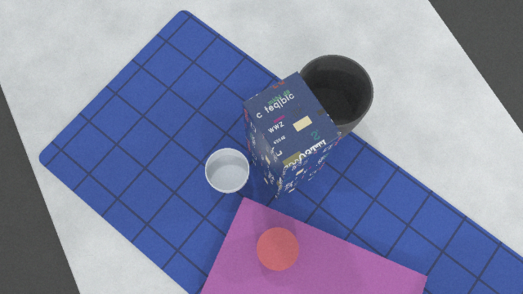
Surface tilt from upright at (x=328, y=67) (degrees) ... 2
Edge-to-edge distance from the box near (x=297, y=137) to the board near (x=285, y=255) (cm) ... 1.3
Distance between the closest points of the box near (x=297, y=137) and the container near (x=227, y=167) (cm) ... 0.7
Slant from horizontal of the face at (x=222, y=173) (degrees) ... 0
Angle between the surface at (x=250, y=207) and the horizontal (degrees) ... 0
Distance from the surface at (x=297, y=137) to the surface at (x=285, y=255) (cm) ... 15.5
